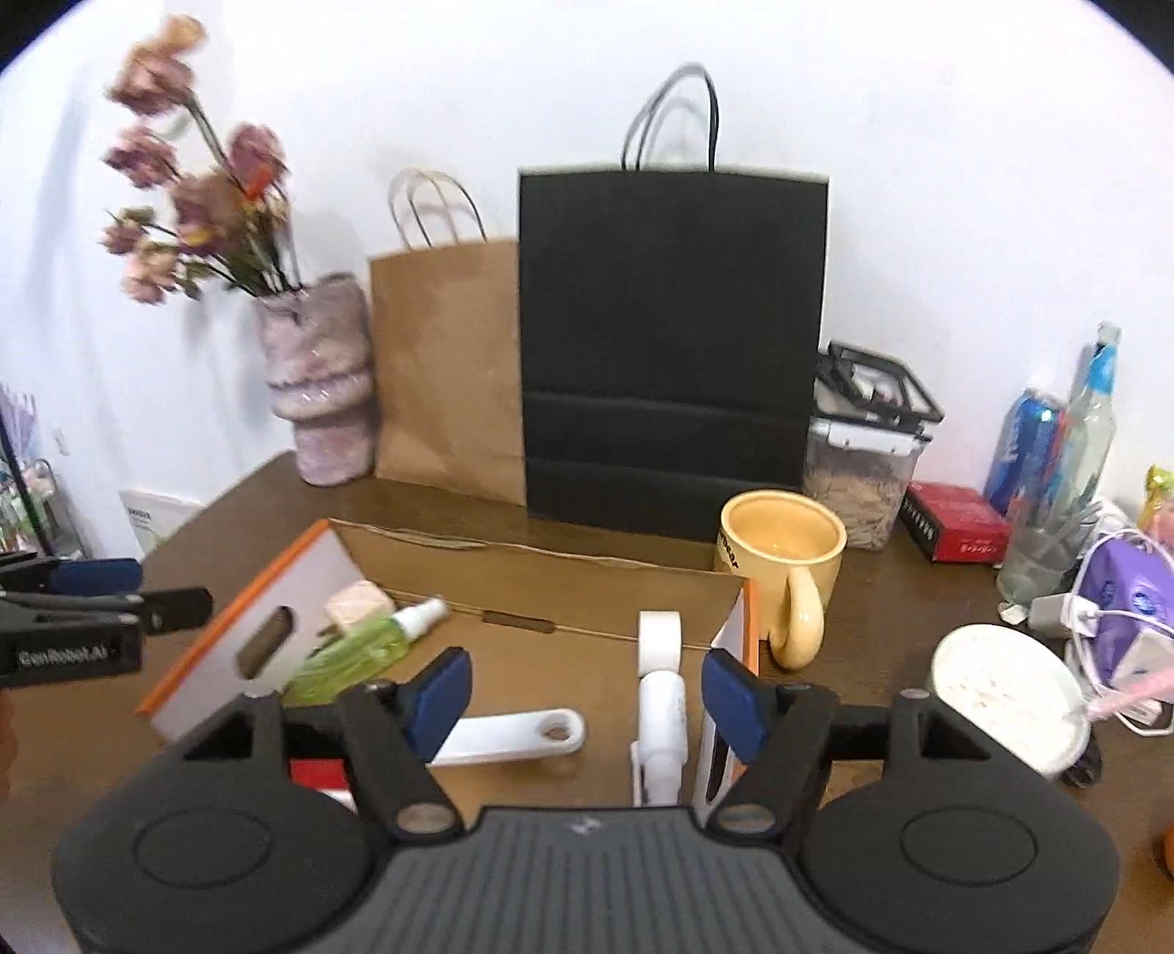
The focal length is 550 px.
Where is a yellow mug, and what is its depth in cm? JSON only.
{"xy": [776, 538], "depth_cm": 41.4}
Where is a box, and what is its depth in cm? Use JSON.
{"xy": [952, 521], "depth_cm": 44.5}
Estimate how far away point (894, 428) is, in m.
0.41
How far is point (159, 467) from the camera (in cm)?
90.0
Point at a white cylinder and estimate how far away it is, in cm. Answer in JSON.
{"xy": [662, 740], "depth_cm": 28.9}
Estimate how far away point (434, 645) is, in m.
0.39
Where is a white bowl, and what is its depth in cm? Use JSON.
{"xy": [1000, 677], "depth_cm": 26.3}
